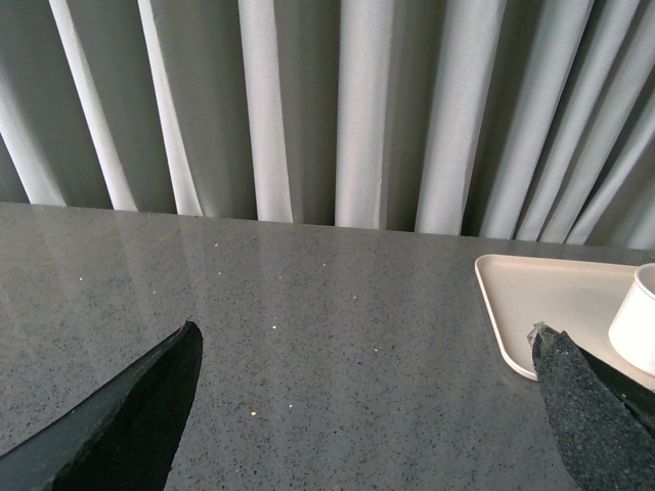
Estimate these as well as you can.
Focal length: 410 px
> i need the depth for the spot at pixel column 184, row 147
599 mm.
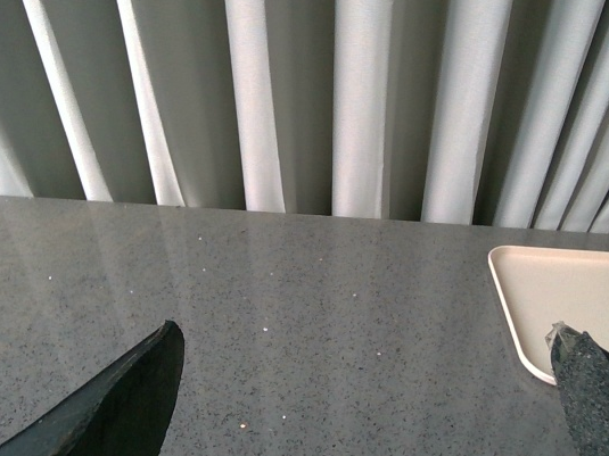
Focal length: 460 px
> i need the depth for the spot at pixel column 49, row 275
549 mm.
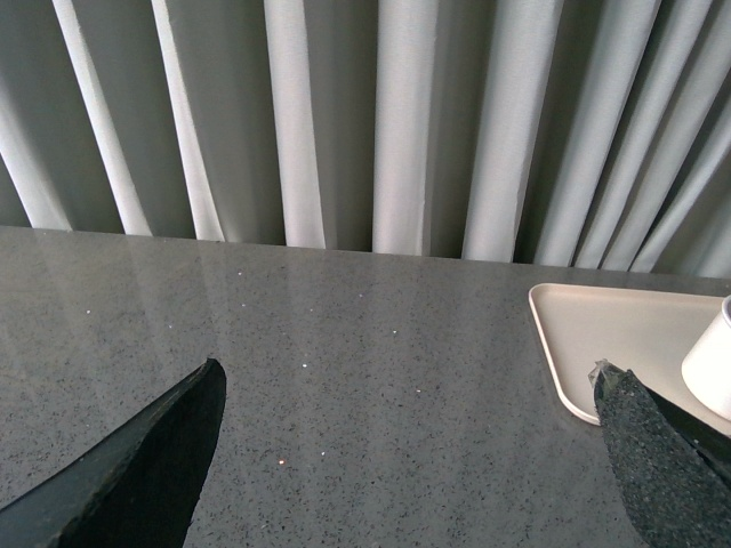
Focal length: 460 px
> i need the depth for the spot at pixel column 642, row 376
455 mm.
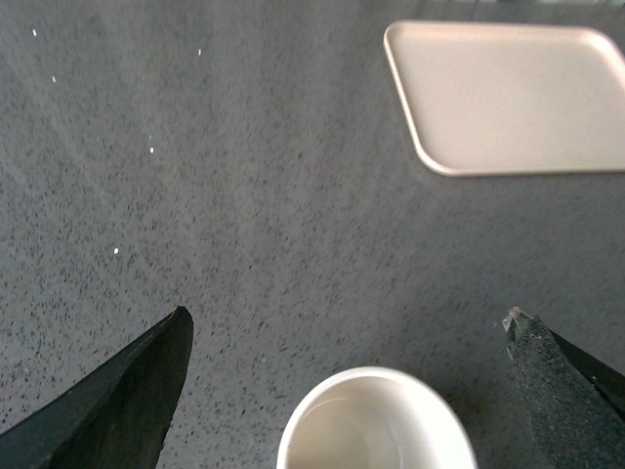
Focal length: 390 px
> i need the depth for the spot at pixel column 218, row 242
307 mm.
